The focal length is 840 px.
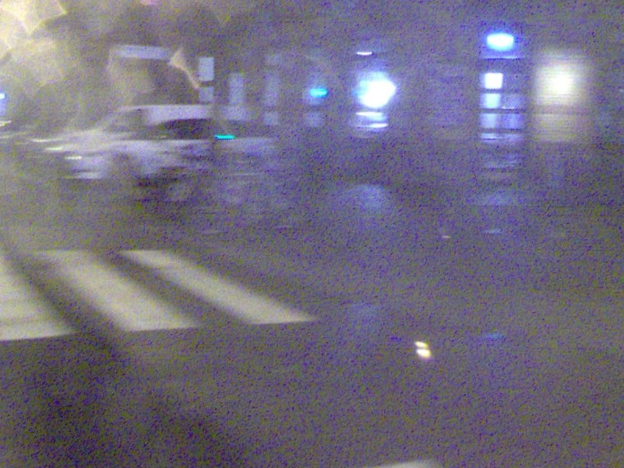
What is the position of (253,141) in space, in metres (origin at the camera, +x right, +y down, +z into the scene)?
(-1.33, -2.03, 19.06)

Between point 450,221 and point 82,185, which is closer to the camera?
point 450,221

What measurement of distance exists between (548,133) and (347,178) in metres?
4.69

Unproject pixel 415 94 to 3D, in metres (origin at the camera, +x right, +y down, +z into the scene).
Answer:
(2.38, -3.11, 19.36)

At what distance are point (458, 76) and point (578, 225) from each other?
7154mm

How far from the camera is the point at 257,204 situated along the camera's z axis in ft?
38.0

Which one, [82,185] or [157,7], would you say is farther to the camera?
[157,7]

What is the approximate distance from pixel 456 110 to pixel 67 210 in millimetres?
9299

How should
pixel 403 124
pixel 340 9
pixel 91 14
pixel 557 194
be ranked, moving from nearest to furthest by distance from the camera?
1. pixel 557 194
2. pixel 403 124
3. pixel 340 9
4. pixel 91 14

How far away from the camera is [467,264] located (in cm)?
948

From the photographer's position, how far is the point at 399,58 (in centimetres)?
1985

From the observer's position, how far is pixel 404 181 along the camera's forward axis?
19.5 metres

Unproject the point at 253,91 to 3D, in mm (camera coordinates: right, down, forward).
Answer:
(-1894, -4501, 27049)

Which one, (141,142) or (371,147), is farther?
(371,147)

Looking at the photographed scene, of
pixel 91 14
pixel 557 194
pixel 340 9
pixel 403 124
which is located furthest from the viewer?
pixel 91 14

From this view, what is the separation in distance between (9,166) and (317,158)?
10.7 m

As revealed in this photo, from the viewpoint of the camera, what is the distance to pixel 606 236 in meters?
11.5

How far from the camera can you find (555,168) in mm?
18634

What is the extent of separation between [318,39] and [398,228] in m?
12.6

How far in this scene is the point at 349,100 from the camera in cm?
2210

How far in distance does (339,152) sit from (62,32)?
3577 centimetres

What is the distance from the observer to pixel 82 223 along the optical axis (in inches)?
477

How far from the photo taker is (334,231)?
38.7 ft
